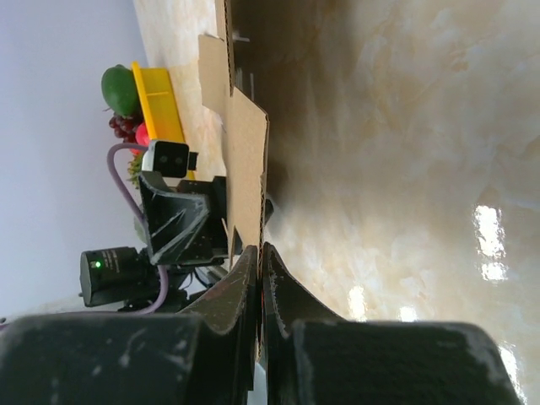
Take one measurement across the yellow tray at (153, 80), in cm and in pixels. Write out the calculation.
Physical size ~ 6.3 cm
Opposite edges: (141, 106), (174, 98)
Size in pixels = sqrt((174 - 141)**2 + (106 - 98)**2) = 34 px
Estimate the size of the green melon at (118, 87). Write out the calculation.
Physical size ~ 8.5 cm
Opposite edges: (114, 67), (125, 116)
Size in pixels = sqrt((125 - 114)**2 + (116 - 67)**2) = 50 px
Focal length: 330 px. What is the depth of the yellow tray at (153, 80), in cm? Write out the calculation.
Distance = focal length * physical size / size in pixels = 330 * 6.3 / 34 = 61.1 cm
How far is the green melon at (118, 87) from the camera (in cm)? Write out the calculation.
Distance = focal length * physical size / size in pixels = 330 * 8.5 / 50 = 56.1 cm
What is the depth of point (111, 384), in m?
0.029
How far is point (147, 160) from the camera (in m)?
0.380
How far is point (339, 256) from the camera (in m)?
0.258
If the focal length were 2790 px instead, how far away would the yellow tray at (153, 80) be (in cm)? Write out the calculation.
Distance = focal length * physical size / size in pixels = 2790 * 6.3 / 34 = 517.0 cm
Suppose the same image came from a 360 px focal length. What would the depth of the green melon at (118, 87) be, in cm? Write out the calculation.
Distance = focal length * physical size / size in pixels = 360 * 8.5 / 50 = 61.2 cm
